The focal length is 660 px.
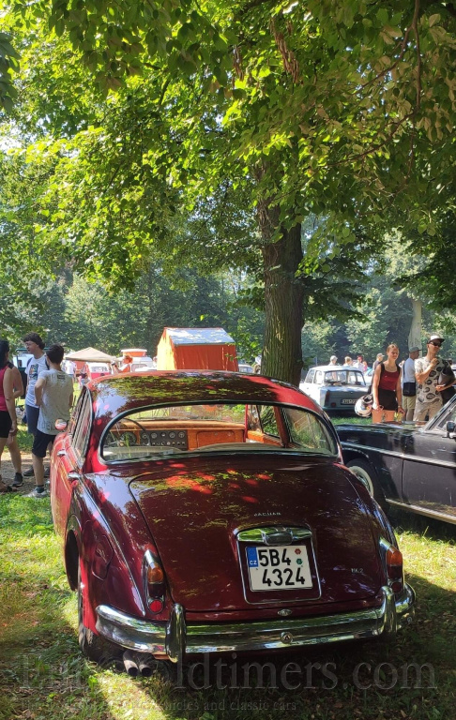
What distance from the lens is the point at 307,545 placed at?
11.0 feet

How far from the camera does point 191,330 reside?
89.2 ft

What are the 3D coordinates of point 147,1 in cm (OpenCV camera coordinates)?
(-60, -266, 491)

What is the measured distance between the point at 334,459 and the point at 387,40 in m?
3.10

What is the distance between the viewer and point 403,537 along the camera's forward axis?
6289mm

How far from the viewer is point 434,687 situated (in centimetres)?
350

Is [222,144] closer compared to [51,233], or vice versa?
[222,144]

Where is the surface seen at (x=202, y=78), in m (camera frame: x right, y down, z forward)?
(-0.25, -2.78, 6.51)

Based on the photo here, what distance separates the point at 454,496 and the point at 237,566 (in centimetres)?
310

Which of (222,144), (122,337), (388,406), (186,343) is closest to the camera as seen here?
(222,144)

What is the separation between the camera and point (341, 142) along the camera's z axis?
7109 mm

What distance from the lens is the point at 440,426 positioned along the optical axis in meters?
6.25

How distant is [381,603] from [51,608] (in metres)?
2.40

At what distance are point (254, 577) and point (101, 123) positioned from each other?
743 cm

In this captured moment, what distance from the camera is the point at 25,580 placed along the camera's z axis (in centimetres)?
512

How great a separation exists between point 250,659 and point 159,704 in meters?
0.50

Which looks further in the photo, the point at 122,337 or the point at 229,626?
the point at 122,337

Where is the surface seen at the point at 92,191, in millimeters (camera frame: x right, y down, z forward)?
(-1886, -2343, 9203)

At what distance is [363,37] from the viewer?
18.2 ft

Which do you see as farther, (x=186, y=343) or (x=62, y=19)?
(x=186, y=343)

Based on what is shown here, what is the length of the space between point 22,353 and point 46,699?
32261 millimetres

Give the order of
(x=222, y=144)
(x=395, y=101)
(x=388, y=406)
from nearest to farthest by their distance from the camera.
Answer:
(x=395, y=101)
(x=222, y=144)
(x=388, y=406)

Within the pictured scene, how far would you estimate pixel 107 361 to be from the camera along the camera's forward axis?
3525cm
